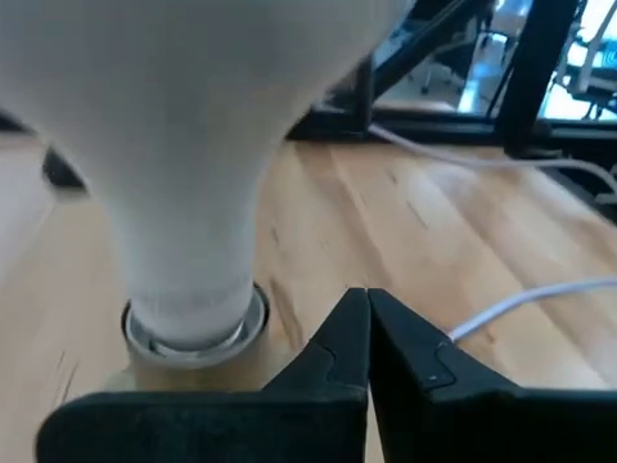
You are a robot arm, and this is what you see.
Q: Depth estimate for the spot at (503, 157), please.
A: 466mm.
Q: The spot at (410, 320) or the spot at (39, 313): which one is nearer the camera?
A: The spot at (410, 320).
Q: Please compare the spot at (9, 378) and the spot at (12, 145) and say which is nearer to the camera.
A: The spot at (9, 378).
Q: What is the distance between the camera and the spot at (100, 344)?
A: 207mm.
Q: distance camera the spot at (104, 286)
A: 242mm.
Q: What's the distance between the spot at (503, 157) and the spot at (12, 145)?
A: 494mm.
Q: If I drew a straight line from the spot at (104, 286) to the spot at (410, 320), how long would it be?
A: 210mm.
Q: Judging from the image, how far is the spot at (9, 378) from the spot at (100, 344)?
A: 37mm.
